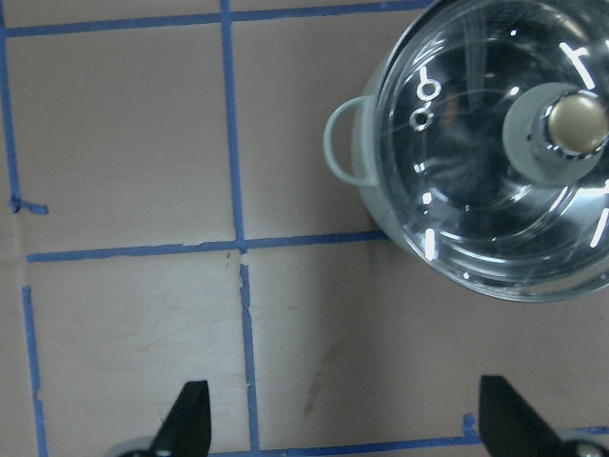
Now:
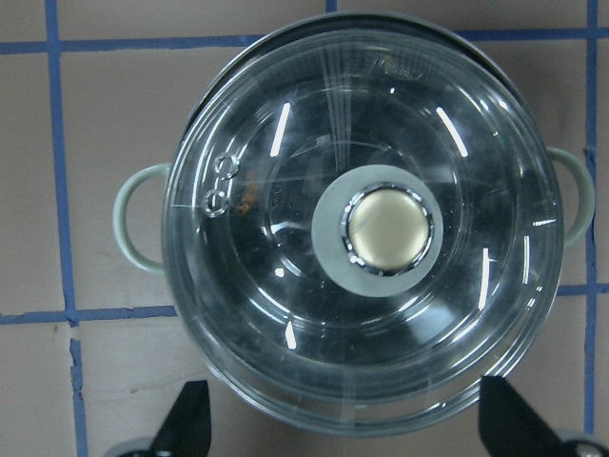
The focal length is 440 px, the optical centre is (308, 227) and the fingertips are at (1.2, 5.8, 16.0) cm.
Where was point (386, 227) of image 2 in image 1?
[580, 120]
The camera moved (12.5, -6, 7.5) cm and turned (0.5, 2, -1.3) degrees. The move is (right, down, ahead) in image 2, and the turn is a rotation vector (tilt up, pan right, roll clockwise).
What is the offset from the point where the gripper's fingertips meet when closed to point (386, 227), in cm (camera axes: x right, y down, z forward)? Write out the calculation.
Same point in image 1: (580, 120)
Lens distortion: small
Corrected for the turn = (580, 120) rotated by (-0.5, -2, 1.3) degrees = (561, 132)
Disparity in x = 561 - 386 = 175 px
Pixels from centre = 561 - 308 = 253 px
Depth = (focal length · move right - pixels from centre · move ahead) / disparity = (440 · 12.5 - 253 · 7.5) / 175 = (5500 - 1897.5) / 175 = 3602.5 / 175 = 20.6 cm
Right of the camera = (x - centre x) · depth / focal length = (386 - 308) · 20.6 / 440 = 3.7 cm
Down from the camera = (y - centre y) · depth / focal length = (227 - 227) · 20.6 / 440 = 0.0 cm
From the fingertips = (right, down, depth) - fingertips = (3.7, 0.0, 20.6) - (1.2, 5.8, 16.0) = (2.5, -5.8, 4.6) cm
Is that point where the fingertips would close? no
